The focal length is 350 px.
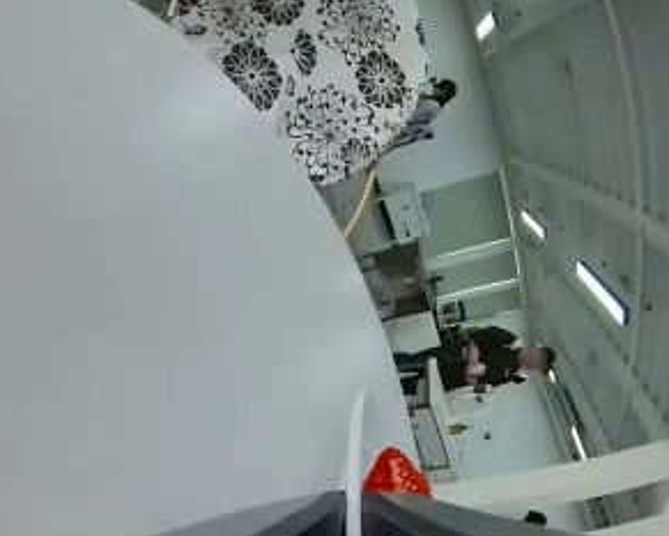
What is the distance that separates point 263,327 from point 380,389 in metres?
0.17

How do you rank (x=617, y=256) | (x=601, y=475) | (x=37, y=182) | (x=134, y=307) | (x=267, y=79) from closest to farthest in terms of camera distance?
(x=37, y=182), (x=134, y=307), (x=267, y=79), (x=601, y=475), (x=617, y=256)

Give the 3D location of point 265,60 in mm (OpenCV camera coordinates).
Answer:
(-103, -314, 496)

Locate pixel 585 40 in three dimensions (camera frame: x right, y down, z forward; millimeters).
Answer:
(2173, -2126, 2477)

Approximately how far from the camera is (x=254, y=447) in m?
0.13

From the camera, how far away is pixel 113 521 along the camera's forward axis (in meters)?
0.07

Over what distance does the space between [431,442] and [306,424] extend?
85.00 inches

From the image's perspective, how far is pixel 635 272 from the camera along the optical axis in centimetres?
265.3

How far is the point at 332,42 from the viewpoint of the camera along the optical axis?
1.650 feet

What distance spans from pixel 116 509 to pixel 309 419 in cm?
11.6

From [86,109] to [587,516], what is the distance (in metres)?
5.95

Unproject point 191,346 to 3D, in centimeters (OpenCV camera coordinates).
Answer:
(-5.2, 2.7, 11.9)

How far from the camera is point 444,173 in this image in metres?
5.51

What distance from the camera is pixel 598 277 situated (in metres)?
3.14

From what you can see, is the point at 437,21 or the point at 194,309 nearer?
the point at 194,309

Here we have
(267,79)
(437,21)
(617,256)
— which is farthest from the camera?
(437,21)

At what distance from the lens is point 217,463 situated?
0.11 metres

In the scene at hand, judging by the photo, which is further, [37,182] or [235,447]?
[235,447]

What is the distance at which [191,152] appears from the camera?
0.15 metres

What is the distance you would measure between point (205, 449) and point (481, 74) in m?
6.06

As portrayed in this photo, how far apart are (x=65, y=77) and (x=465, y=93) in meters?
5.96

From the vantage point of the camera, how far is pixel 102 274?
93 millimetres

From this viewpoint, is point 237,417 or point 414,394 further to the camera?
point 414,394
